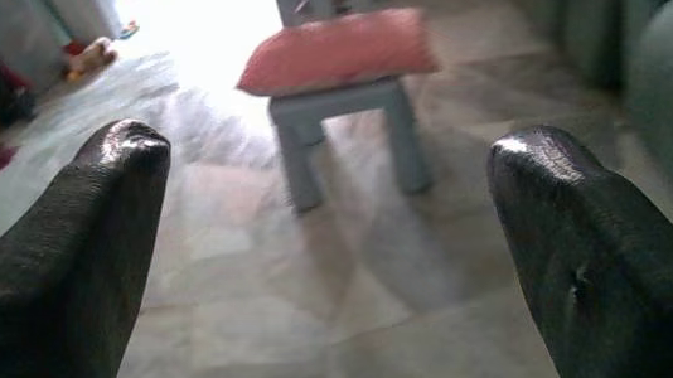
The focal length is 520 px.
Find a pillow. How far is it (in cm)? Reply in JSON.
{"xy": [354, 49], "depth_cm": 108.3}
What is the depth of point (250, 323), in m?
1.040
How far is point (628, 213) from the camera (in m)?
0.069
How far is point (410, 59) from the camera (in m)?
1.027
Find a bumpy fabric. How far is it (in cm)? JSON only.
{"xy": [606, 270], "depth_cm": 6.7}
